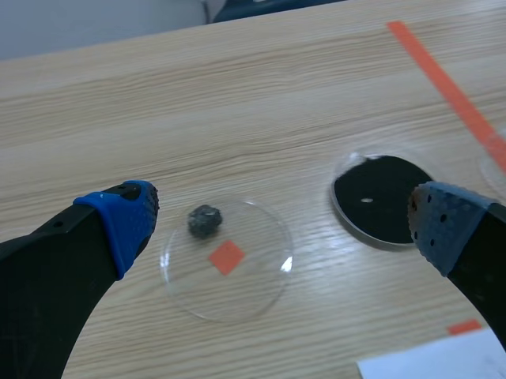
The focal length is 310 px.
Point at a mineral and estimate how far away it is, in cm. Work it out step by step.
Position in the image: (205, 220)
Edges: (187, 222), (221, 222)
Size in the image = 221 - 187 = 34 px
Physical size ≈ 2.4 cm
Distance from the camera = focal length * physical size / size in the image = 310 * 2.4 / 34 = 21.9 cm
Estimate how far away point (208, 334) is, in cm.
19.3
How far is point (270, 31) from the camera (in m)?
0.36
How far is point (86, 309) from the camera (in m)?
0.08
